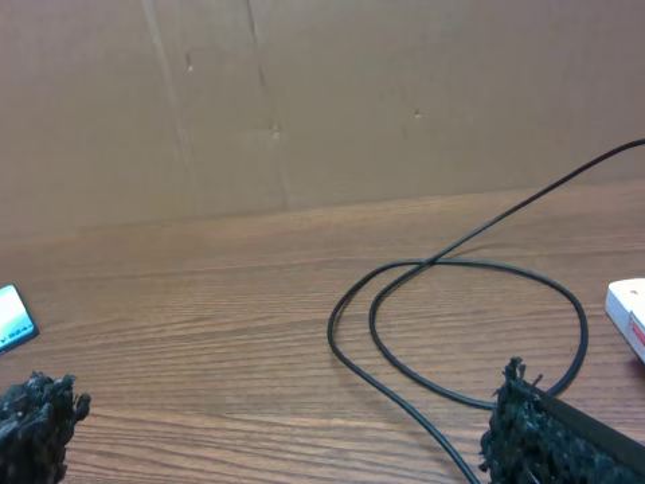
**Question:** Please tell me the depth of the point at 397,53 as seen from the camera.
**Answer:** 539 millimetres

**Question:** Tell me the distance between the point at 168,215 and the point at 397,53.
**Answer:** 418 millimetres

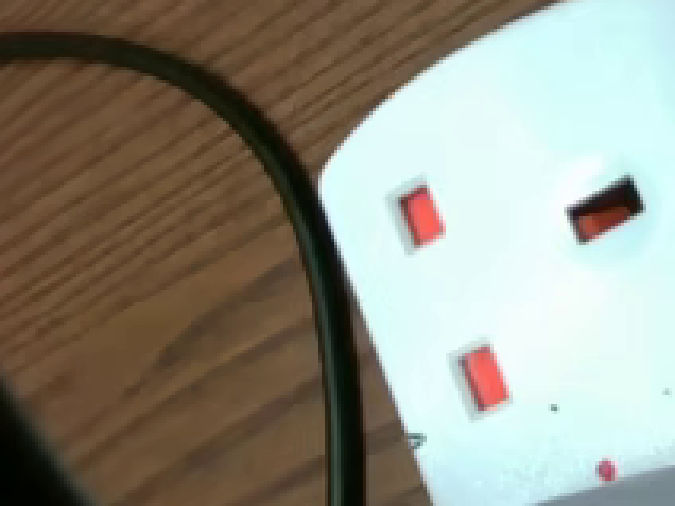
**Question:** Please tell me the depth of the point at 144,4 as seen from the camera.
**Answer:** 202 millimetres

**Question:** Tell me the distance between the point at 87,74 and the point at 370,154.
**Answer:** 90 millimetres

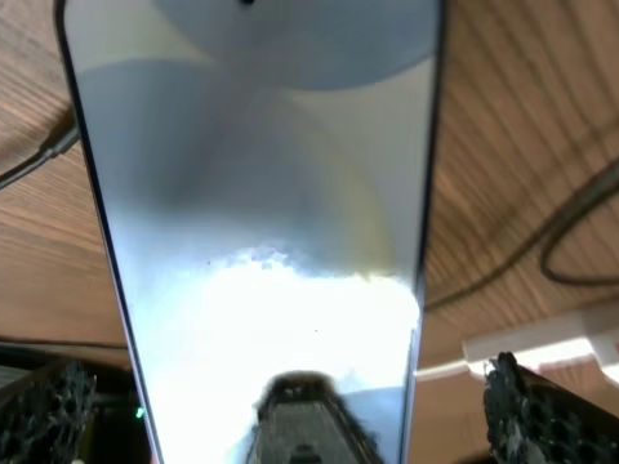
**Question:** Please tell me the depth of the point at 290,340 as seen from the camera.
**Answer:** 107 millimetres

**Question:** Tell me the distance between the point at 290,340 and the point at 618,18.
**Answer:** 145 millimetres

